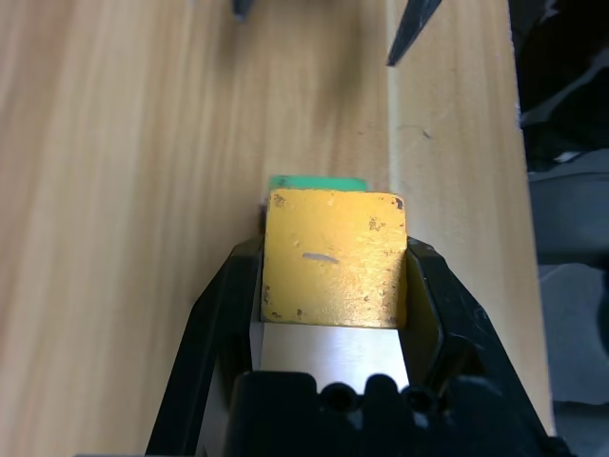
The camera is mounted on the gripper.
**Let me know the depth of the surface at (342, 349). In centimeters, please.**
21.0 cm

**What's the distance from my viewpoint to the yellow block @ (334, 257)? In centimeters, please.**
10.7 cm

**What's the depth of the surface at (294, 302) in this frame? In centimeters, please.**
10.4 cm

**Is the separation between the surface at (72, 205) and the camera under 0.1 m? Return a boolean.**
false

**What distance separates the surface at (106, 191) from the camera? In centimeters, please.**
22.7 cm

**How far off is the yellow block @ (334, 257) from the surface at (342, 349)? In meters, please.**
0.120 m

